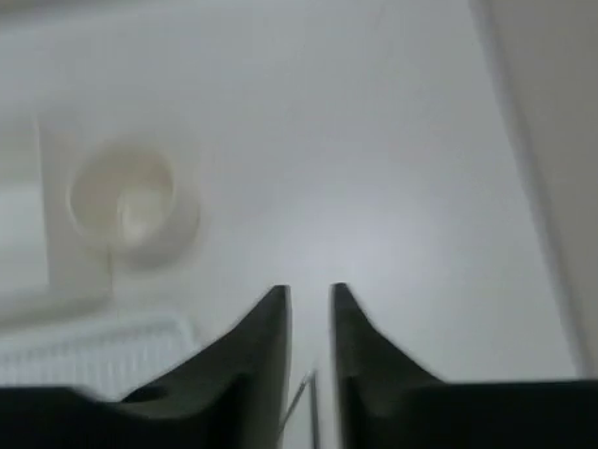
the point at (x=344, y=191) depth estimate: 0.430 metres
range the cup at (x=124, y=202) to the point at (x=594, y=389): 0.426 metres
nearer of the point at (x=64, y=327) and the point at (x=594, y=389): the point at (x=594, y=389)
